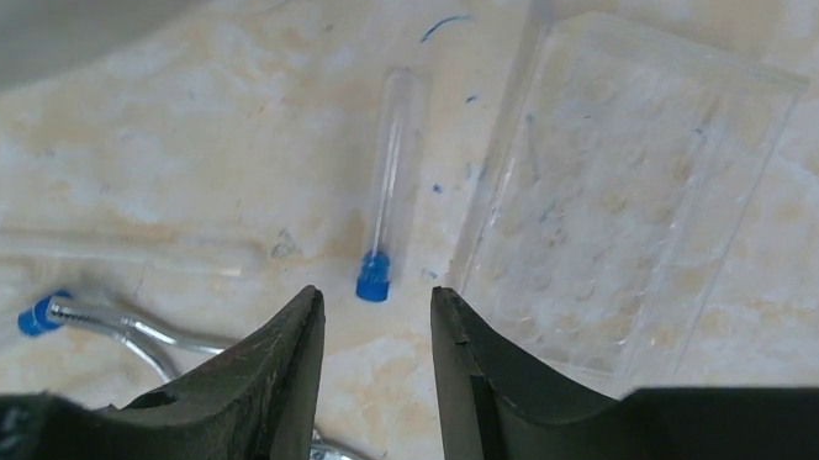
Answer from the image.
**Suppose each object is pasted where the other one was. Is the blue lid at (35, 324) now to the left or right of the blue cap at (373, 279)?**
Right

**Reading the camera's view from left to right, is the gripper reached after the blue lid?**
Yes

